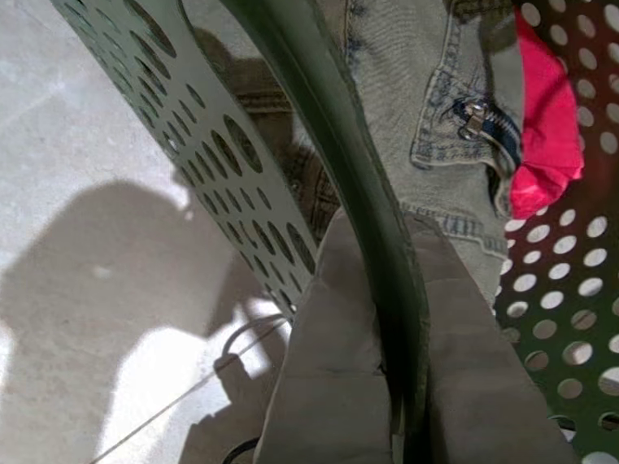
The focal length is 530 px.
Depth to point (x=15, y=141), please. Don't use digits.
Answer:
fifty-seven centimetres
Give the depth of point (x=249, y=378) relative to the camera. Don't use digits.
Answer:
sixty-one centimetres
Camera-to-point (x=119, y=297) range? Don't use digits.
Answer:
fifty-nine centimetres
I want to know how far point (x=180, y=214) is from the camera. Don't use digits.
Answer:
sixty centimetres
From this vantage point, how far off is point (x=135, y=229)? Don't use digits.
Answer:
fifty-nine centimetres
depth of point (x=188, y=338)
Don't use digits.
Answer:
sixty centimetres
Guess how far point (x=224, y=366) is from the lens. Don't use digits.
Answer:
sixty centimetres
